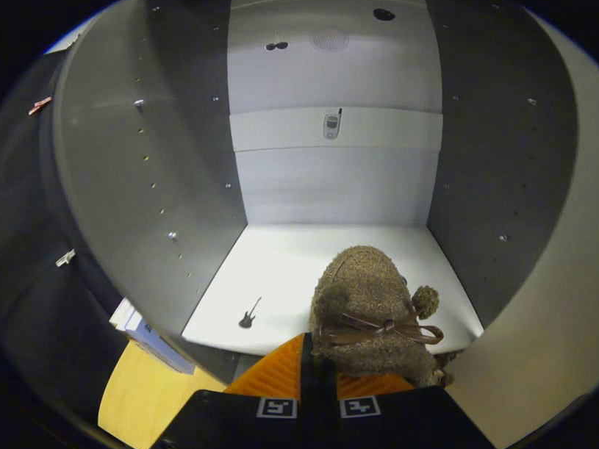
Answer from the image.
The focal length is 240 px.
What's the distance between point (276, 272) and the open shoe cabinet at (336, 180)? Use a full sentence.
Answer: The 3D distance between point (276, 272) and the open shoe cabinet at (336, 180) comes to 0.192 meters.
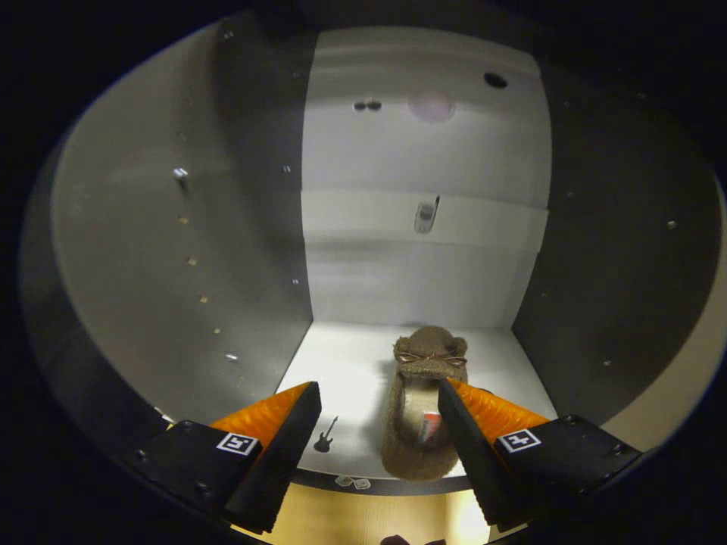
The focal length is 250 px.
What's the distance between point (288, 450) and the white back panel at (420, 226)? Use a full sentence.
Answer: The 3D distance between point (288, 450) and the white back panel at (420, 226) comes to 0.298 meters.
